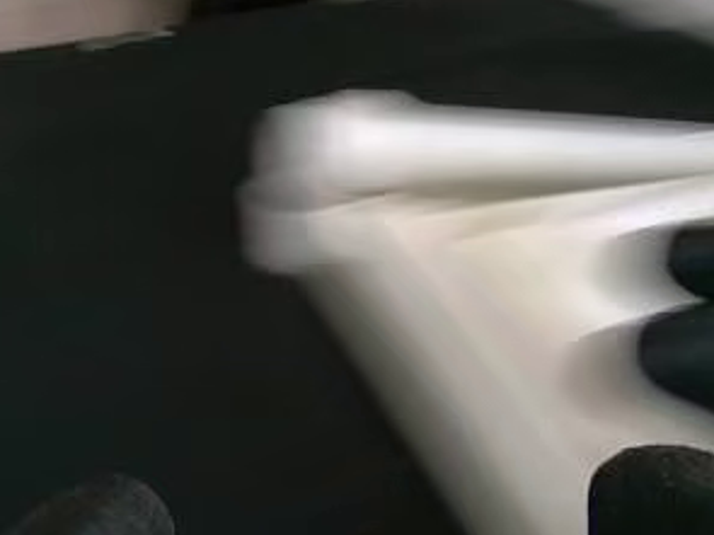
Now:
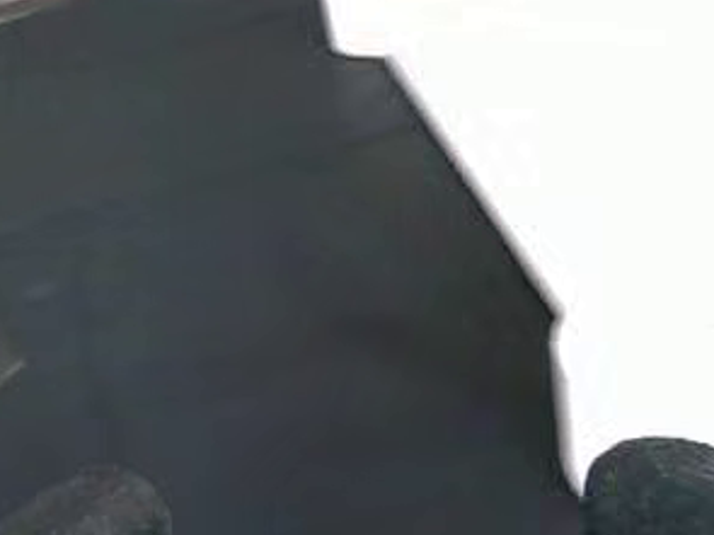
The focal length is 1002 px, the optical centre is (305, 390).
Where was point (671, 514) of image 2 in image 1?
on the gripper
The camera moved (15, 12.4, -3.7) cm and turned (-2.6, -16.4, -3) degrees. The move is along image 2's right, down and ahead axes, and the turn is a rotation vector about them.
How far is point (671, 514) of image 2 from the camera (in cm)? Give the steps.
Same point in image 1: it moves with the camera, so can't triangulate
Depth ≈ 8.5 cm
